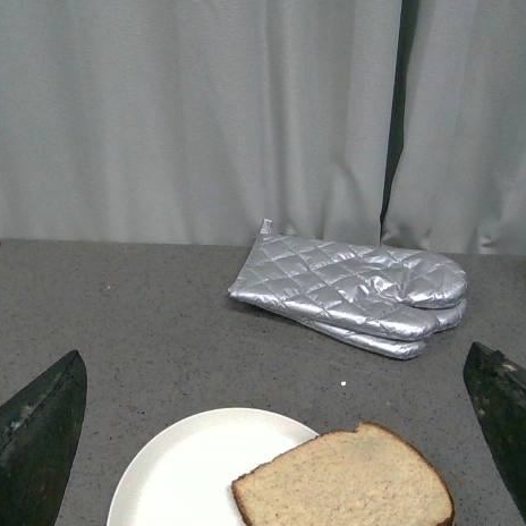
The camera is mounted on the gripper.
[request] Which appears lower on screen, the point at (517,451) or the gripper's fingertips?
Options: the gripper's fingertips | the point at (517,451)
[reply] the point at (517,451)
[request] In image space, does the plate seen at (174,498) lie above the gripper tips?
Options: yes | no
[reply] no
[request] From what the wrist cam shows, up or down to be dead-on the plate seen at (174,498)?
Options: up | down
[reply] down
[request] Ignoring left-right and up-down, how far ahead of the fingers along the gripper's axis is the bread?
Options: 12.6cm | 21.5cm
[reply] 12.6cm
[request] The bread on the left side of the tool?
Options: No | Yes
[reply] No
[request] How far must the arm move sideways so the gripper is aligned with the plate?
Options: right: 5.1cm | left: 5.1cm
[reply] left: 5.1cm
